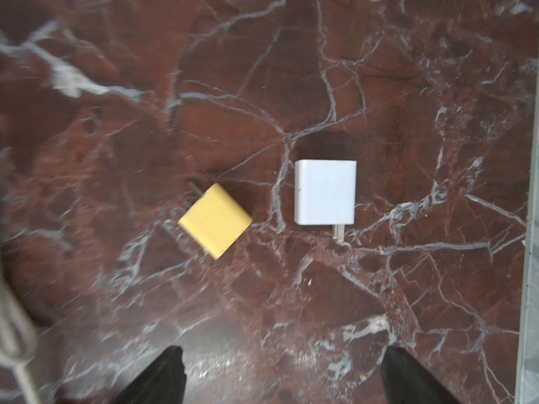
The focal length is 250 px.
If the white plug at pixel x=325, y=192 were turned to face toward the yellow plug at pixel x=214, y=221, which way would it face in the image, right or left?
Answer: left
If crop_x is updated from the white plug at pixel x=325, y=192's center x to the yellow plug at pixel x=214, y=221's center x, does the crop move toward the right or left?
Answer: left
